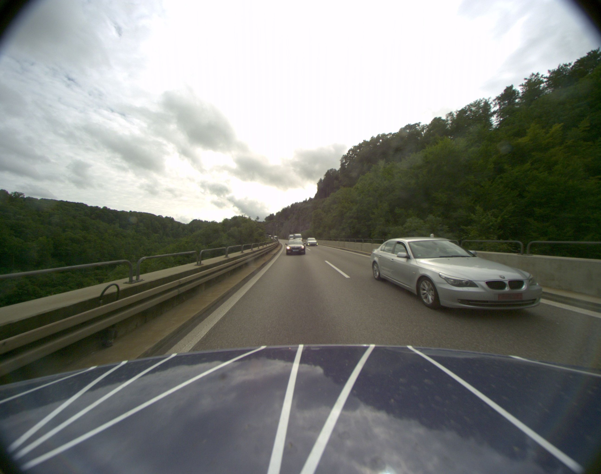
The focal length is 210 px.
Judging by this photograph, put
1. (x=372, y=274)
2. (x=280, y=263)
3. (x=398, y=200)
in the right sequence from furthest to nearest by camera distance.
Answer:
(x=398, y=200) > (x=280, y=263) > (x=372, y=274)

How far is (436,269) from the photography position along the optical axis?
5458 mm

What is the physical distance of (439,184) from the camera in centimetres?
3036

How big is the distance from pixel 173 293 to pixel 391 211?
3027 centimetres

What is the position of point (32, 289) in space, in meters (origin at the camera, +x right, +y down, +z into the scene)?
(-2.82, 0.53, 2.22)

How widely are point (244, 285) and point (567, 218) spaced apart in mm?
24829

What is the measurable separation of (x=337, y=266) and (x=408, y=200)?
927 inches

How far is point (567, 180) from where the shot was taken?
18.6 meters

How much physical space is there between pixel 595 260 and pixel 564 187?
6.21m

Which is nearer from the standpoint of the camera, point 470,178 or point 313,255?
point 313,255

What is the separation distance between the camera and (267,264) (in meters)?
13.7

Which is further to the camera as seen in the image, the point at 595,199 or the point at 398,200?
the point at 398,200

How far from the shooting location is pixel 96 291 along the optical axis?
215 feet

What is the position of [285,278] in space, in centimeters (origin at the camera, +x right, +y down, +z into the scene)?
(-67, 164, 894)

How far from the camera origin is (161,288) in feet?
13.4

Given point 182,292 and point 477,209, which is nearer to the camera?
point 182,292

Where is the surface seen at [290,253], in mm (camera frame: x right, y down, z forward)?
(-1036, 1248, 19095)

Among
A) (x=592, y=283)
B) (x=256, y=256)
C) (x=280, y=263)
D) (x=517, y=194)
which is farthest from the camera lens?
(x=517, y=194)

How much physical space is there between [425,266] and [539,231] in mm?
19874

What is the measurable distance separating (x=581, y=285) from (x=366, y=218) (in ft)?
97.5

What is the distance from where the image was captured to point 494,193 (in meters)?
20.2

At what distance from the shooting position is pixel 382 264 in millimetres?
6673

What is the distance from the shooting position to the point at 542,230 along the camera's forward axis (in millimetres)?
17397
